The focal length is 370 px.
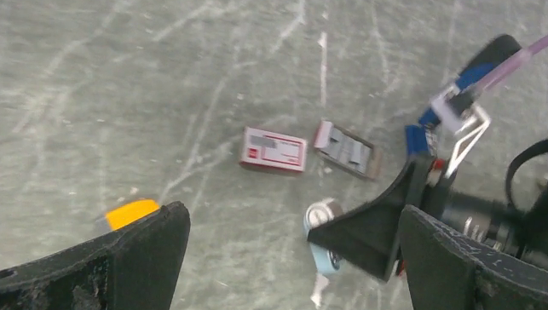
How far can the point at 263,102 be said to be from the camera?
41.5 cm

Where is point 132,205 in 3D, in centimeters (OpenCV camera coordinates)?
(-12.2, 4.4, 33.1)

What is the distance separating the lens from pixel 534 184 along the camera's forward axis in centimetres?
54.5

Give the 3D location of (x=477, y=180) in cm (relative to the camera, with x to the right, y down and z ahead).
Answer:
(29.4, 3.6, 50.4)

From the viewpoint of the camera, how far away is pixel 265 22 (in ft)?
1.437

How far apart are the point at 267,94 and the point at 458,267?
351 millimetres

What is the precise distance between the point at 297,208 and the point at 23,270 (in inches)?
12.96

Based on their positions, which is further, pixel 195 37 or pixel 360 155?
pixel 360 155

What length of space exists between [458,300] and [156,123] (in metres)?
0.335

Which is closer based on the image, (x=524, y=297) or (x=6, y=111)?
(x=524, y=297)

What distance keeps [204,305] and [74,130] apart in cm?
19.9

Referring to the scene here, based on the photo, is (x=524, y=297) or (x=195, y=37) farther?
(x=195, y=37)

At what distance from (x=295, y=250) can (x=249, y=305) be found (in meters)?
0.072

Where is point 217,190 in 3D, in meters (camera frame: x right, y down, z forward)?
(-0.056, 0.036, 0.378)

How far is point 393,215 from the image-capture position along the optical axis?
27.8 centimetres

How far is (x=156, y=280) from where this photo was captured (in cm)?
12.0

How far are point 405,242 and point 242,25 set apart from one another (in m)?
0.355

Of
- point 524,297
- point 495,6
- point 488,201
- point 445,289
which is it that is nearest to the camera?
point 524,297

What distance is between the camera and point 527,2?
0.638 meters

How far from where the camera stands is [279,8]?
449 millimetres

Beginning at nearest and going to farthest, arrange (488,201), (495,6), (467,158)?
(488,201), (467,158), (495,6)

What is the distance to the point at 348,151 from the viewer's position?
43.3cm

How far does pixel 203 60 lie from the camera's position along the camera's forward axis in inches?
15.85
